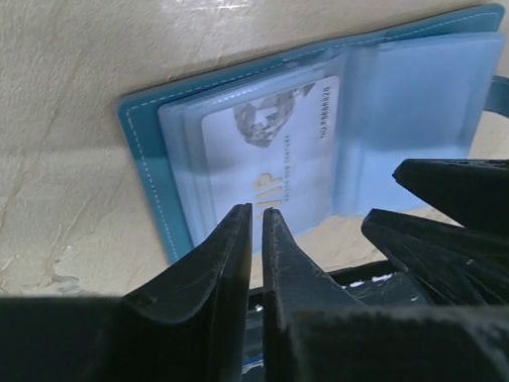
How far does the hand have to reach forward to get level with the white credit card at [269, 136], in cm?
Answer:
~2.8 centimeters
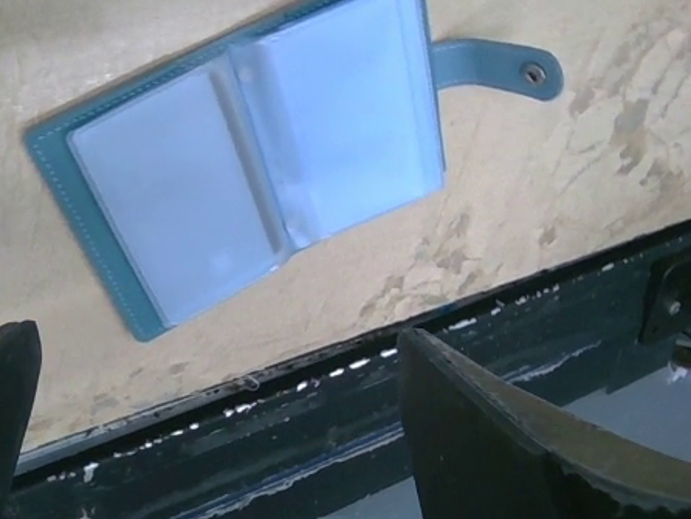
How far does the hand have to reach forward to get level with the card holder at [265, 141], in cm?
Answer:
~11.3 centimeters
